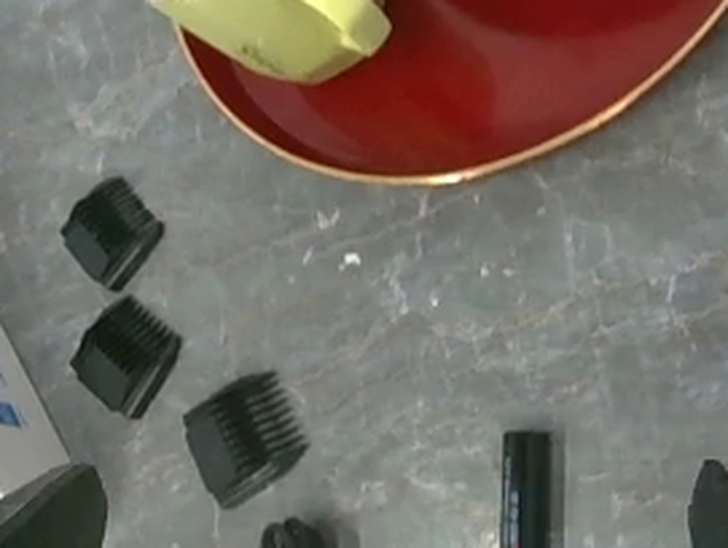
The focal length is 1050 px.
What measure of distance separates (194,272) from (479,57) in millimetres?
170

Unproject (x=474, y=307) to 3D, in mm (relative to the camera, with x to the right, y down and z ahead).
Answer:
(47, 15, 442)

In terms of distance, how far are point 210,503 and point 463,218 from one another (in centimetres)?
17.3

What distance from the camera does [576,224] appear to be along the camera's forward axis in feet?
1.41

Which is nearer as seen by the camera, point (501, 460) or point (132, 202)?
point (501, 460)

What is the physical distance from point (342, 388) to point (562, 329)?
0.336ft

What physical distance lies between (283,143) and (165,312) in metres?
0.10

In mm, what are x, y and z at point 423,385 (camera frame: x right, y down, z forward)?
(25, 48, 444)

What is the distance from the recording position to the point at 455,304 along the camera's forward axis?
44.6cm

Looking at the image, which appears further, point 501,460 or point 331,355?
point 331,355

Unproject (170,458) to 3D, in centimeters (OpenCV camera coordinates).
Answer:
(-9.1, 8.7, 49.6)

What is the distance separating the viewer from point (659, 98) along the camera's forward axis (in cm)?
42.5

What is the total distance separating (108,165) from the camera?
0.56m

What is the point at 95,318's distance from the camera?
0.54 metres

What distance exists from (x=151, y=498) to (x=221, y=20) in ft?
0.73

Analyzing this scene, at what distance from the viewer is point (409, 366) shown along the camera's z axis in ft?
1.47

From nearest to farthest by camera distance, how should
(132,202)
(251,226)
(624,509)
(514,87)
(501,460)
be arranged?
(624,509) → (501,460) → (514,87) → (251,226) → (132,202)

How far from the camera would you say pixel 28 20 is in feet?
1.99

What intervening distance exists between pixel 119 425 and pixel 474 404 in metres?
0.18

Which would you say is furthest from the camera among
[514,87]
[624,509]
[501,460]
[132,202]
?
[132,202]

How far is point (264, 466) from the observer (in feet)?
1.52

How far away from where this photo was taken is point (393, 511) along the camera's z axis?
1.433ft
